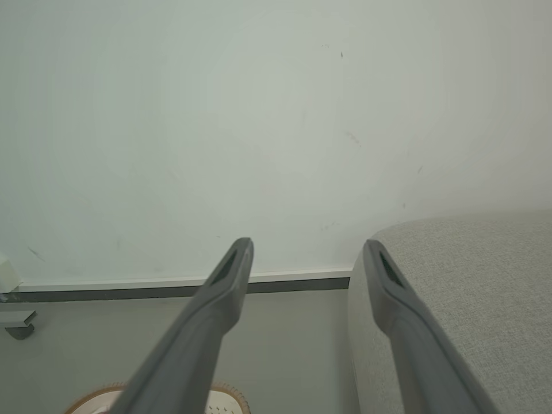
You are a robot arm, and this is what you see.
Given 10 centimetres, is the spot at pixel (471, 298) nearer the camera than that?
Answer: No.
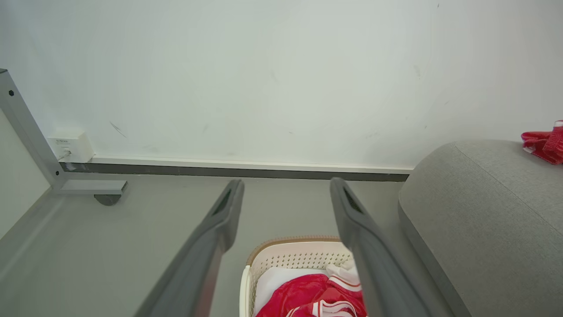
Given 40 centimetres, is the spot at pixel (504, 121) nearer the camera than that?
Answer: No.
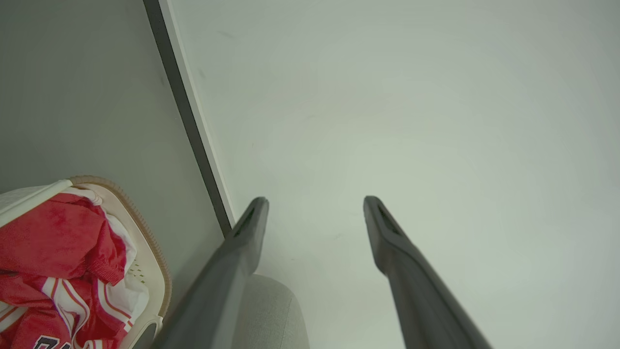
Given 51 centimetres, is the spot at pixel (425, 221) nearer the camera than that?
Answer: No.
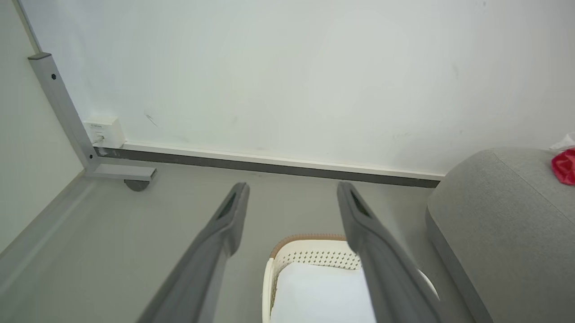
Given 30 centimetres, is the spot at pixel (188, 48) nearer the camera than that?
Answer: No.
